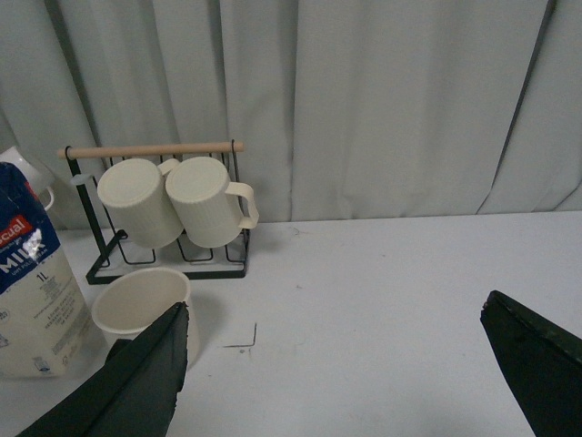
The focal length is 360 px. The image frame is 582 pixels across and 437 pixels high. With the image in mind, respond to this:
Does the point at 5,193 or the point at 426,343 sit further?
the point at 426,343

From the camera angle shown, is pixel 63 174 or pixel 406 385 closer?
pixel 406 385

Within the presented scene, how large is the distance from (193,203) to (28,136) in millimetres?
296

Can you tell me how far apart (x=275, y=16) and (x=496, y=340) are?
0.46 meters

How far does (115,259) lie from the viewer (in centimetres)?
54.3

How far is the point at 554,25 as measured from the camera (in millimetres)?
459

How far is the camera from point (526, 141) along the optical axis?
0.55m

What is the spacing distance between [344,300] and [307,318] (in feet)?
0.18

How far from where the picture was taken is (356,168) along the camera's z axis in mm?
567

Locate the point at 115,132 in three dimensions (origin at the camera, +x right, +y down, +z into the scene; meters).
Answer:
(-0.257, -0.132, 0.525)

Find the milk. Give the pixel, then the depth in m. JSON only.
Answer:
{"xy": [32, 291], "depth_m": 0.299}

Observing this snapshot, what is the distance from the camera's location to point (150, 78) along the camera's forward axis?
18.88 inches

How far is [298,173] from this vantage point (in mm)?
567

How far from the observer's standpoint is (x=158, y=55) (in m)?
0.47

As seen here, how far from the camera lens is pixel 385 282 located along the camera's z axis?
1.638 ft

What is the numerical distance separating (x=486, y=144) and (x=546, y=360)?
21.91 inches

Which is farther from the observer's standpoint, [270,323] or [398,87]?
[398,87]

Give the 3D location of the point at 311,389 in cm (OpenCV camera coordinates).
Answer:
(2.0, 16.7, 36.2)

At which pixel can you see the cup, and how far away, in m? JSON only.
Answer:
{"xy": [146, 301], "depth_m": 0.408}
